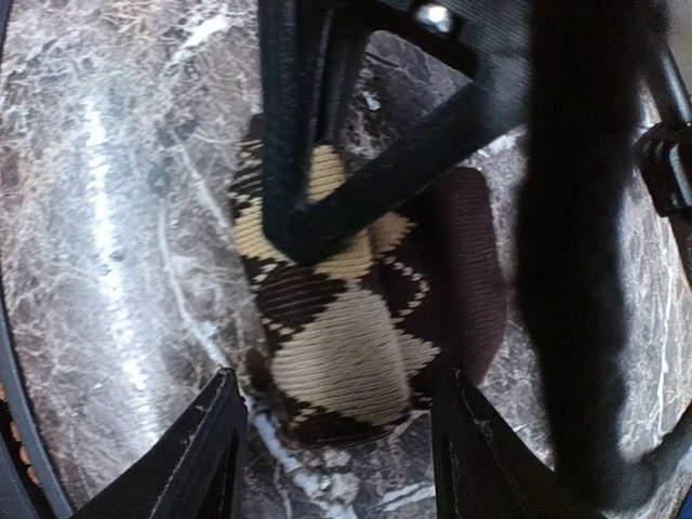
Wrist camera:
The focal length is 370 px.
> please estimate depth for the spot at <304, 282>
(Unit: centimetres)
About 8.8 centimetres
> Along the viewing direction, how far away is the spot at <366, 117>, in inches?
About 4.9 inches
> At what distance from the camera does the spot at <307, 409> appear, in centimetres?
About 8.5 centimetres
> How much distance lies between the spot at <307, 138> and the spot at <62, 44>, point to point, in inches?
About 4.3 inches
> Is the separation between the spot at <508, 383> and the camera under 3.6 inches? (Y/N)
N
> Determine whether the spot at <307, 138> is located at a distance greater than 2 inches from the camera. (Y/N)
Y
